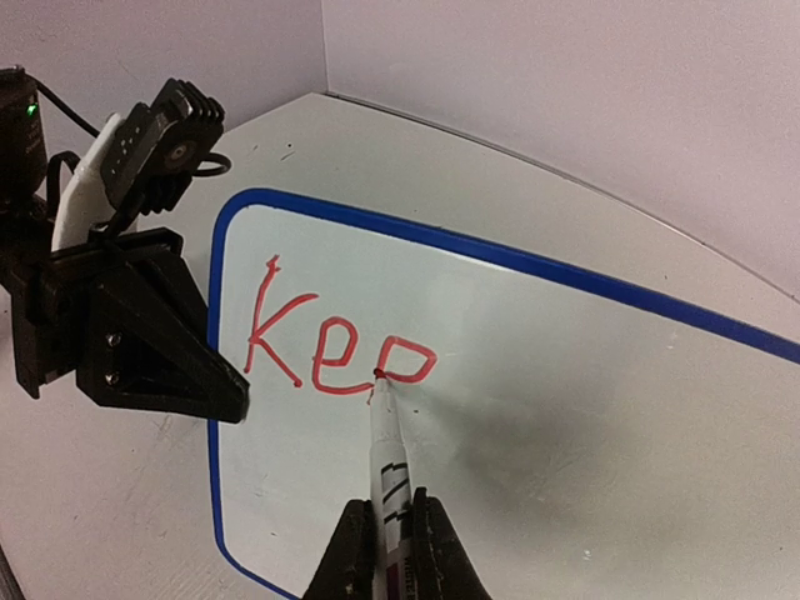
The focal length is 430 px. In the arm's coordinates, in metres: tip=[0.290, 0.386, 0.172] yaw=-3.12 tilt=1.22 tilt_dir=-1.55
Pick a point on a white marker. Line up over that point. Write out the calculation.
White marker: pixel (390, 456)
Going straight down, the gripper lands at: (401, 517)
Error right in the image ≈ -0.003 m
Error up in the image ≈ 0.016 m
Image right, in the arm's axes = (cos(yaw), sin(yaw)) = (cos(-3.12), sin(-3.12)) = (-1.000, -0.022)
Image up, in the arm's axes = (-sin(yaw), cos(yaw)) = (0.022, -1.000)
Move = error right × image right + error up × image up = -0.003 × (-1.000, -0.022) + 0.016 × (0.022, -1.000) = (0.003, -0.016) m
New position = tip + move = (0.290, 0.386) + (0.003, -0.016) = (0.293, 0.370) m
Length of the move = √(0.003² + (-0.016)²) = 0.016 m
Lined up before moving (within 0.02 m)? 0.016 < 0.02, so yes
